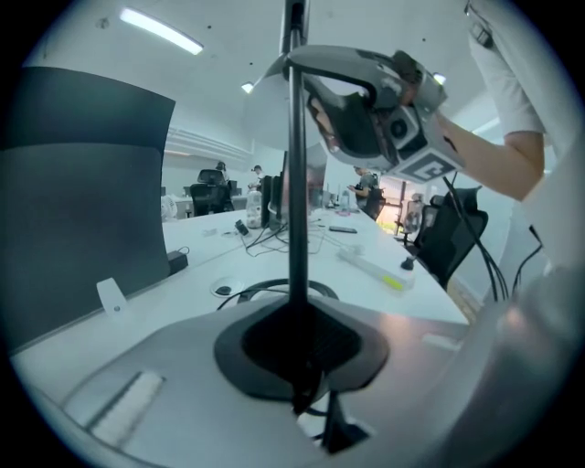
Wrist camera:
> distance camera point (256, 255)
39.5 centimetres
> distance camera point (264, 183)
58.6 centimetres
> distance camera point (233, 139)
339.4 centimetres
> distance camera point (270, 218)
60.3 centimetres
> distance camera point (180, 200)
240.1 centimetres
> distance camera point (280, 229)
63.1 centimetres
